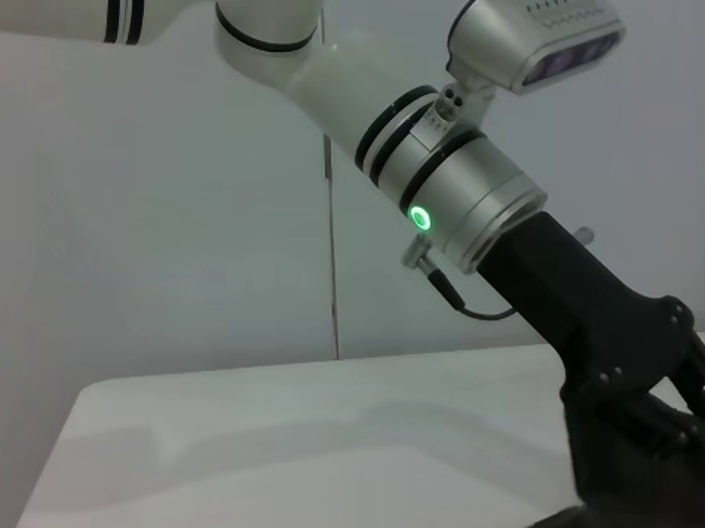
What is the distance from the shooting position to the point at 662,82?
0.794 metres

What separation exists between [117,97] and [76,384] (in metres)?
0.255

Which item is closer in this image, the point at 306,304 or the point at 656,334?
the point at 656,334

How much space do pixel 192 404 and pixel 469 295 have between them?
0.272m

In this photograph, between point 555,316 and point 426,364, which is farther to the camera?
point 426,364

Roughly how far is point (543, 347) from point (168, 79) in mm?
411

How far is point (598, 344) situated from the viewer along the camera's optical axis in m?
0.422

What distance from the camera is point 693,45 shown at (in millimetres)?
790

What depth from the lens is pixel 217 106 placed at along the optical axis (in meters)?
0.745

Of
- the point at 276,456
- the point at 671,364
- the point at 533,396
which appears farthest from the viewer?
the point at 533,396

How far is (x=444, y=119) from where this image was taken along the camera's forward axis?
1.492 ft

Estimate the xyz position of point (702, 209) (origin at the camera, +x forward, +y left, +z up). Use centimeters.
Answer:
(82.6, -31.6, 4.9)

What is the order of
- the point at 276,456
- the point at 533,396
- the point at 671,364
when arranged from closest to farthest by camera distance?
the point at 671,364 → the point at 276,456 → the point at 533,396

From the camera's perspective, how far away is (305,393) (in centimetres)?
72.0

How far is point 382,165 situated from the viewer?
0.468 meters

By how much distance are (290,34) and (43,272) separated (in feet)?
1.271

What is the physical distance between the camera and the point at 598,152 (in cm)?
80.0

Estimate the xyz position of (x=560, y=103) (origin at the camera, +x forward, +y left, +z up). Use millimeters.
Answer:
(785, -180, 140)

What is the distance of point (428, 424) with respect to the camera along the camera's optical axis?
651mm

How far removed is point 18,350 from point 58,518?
295 mm

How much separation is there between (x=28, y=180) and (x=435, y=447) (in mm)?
400

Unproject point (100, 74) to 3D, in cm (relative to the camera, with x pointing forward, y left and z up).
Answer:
(72.7, 20.5, 15.4)
